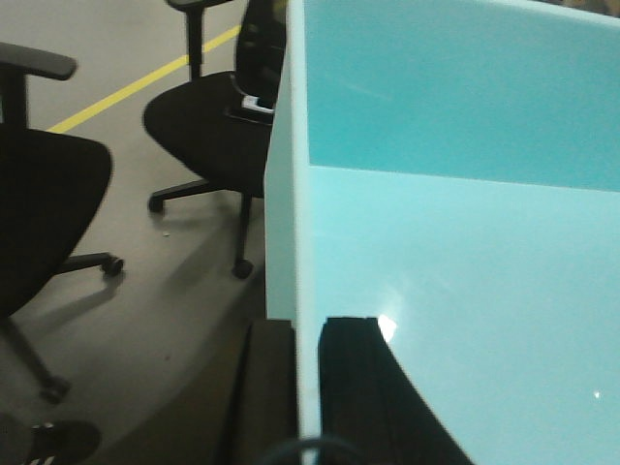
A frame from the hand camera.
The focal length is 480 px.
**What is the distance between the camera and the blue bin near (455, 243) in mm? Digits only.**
241

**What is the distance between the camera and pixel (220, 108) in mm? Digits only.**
1331

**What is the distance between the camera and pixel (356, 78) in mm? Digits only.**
243

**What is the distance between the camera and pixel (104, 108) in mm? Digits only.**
1953

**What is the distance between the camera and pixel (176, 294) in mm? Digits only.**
1429

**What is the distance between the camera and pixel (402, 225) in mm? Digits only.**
244

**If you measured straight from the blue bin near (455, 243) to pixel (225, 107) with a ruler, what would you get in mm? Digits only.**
1174

